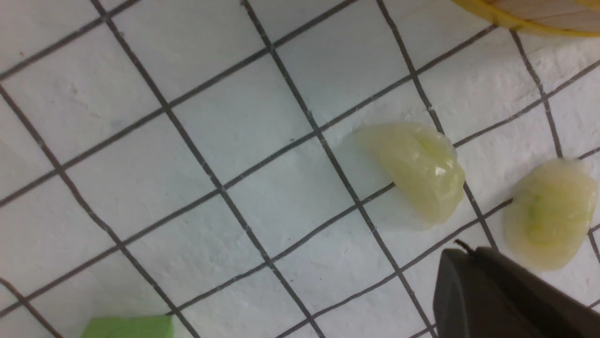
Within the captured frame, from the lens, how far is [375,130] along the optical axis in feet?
0.61

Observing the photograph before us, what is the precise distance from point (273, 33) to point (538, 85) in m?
0.12

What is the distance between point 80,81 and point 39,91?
0.02m

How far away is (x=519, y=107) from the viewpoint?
19.6 centimetres

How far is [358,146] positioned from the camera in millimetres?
188

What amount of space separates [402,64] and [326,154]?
51 mm

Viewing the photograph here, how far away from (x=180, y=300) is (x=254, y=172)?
0.217 ft

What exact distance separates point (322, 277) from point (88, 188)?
0.353 feet

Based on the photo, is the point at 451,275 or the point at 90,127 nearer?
the point at 451,275

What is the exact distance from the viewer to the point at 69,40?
16.1 centimetres

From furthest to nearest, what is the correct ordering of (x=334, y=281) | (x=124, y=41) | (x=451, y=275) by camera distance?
(x=334, y=281) → (x=124, y=41) → (x=451, y=275)

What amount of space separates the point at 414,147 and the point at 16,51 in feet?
0.53

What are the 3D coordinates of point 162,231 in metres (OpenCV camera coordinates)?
(-0.060, 0.024, 0.181)

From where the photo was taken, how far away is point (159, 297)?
18.6cm

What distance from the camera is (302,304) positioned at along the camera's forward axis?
0.20 meters

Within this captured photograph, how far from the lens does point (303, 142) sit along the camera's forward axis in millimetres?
183

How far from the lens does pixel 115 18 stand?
16.2 centimetres

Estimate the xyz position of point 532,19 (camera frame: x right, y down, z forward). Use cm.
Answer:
(9.5, -6.4, 17.6)

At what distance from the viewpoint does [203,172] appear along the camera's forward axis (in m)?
0.18

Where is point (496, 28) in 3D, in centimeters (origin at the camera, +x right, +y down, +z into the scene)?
(8.5, -6.4, 18.6)

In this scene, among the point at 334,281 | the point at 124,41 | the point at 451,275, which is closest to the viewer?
the point at 451,275

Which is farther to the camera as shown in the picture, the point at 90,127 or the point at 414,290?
the point at 414,290

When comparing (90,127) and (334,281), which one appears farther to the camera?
(334,281)
